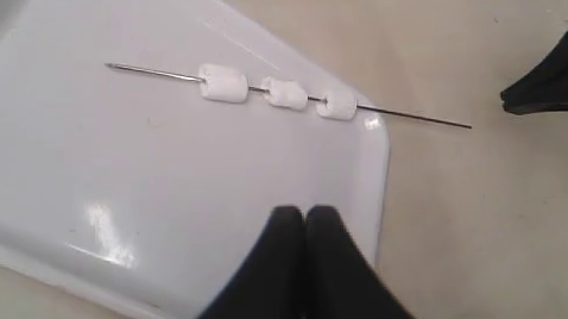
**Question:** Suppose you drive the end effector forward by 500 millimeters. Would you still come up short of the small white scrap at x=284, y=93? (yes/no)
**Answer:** No

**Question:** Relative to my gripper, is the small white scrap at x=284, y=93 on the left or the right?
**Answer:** left

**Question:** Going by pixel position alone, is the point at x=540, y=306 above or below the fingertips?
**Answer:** Below

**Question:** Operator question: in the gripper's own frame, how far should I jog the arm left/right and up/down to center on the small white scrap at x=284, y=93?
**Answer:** 12 millimeters left, 62 millimeters down

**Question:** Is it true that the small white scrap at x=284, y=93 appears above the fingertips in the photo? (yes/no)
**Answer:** Yes

